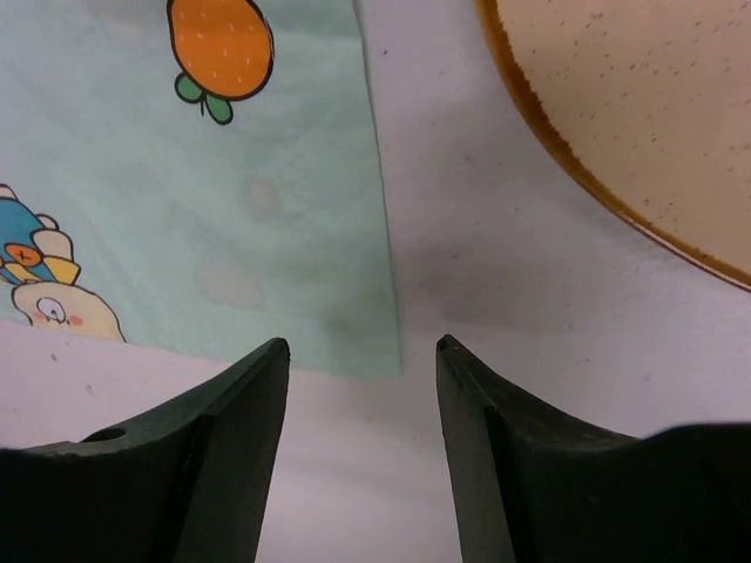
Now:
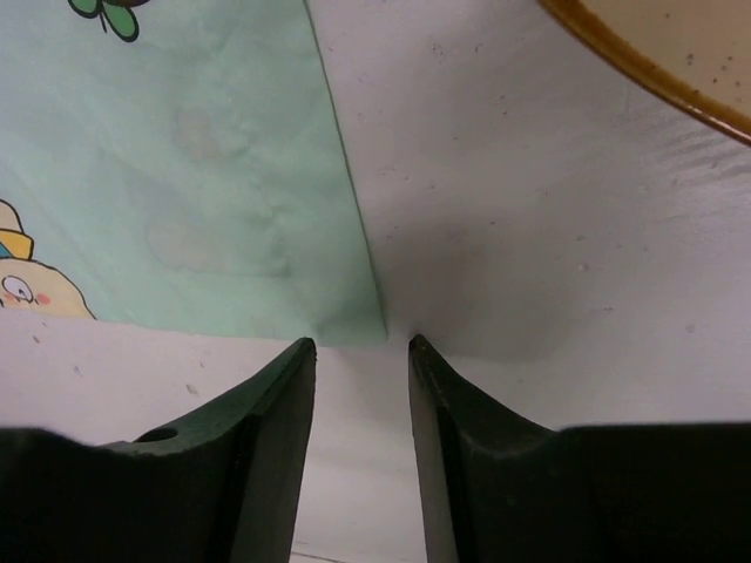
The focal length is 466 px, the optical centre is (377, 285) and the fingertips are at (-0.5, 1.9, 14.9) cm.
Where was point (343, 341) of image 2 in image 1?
[360, 372]
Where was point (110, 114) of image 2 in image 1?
[189, 175]
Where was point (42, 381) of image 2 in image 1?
[47, 398]
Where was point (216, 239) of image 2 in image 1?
[261, 282]
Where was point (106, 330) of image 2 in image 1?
[132, 353]
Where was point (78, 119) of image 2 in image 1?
[158, 175]
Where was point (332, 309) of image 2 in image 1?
[354, 346]
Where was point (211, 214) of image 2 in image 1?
[262, 261]
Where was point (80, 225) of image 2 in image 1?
[133, 259]
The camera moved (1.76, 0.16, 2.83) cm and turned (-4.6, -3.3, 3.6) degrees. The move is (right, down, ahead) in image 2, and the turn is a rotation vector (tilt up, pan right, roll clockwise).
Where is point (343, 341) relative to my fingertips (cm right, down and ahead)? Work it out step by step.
Match in image 1: (360, 372)
Lens distortion: small
With the camera's turn undone = (360, 372) rotated by (4.6, 3.3, -3.6) degrees = (391, 334)
Parallax in x = 391 − 343 = 48 px
Pixels from centre = 391 − 377 = 14 px
Depth = (focal length × move right − pixels from centre × move ahead) ÷ parallax = (466 × 1.76 − 14 × 2.83) ÷ 48 = (820.16 − 39.62) ÷ 48 = 780.54 ÷ 48 = 16.3 cm
Right of the camera = (x − centre x) × depth ÷ focal length = (343 − 377) × 16.3 ÷ 466 = -1.2 cm
Down from the camera = (y − centre y) × depth ÷ focal length = (341 − 285) × 16.3 ÷ 466 = 2.0 cm
Offset = (right, down, depth) − fingertips = (-1.2, 2.0, 16.3) − (-0.5, 1.9, 14.9) = (-0.7, 0.1, 1.4) cm
Between the fingers? maybe
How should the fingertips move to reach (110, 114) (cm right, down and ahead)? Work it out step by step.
Match in image 1: (189, 175)
Lens distortion: small
With the camera's turn undone = (189, 175) rotated by (4.6, 3.3, -3.6) degrees = (208, 149)
Parallax in x = 208 − 110 = 98 px
Pixels from centre = 208 − 377 = -169 px
Depth = (focal length × move right − pixels from centre × move ahead) ÷ parallax = (466 × 1.76 − (-169) × 2.83) ÷ 98 = (820.16 − (-478.27)) ÷ 98 = 1298.43 ÷ 98 = 13.2 cm
Right of the camera = (x − centre x) × depth ÷ focal length = (110 − 377) × 13.2 ÷ 466 = -7.6 cm
Down from the camera = (y − centre y) × depth ÷ focal length = (114 − 285) × 13.2 ÷ 466 = -4.8 cm
Offset = (right, down, depth) − fingertips = (-7.6, -4.8, 13.2) − (-0.5, 1.9, 14.9) = (-7.1, -6.7, -1.7) cm
Between the fingers? no
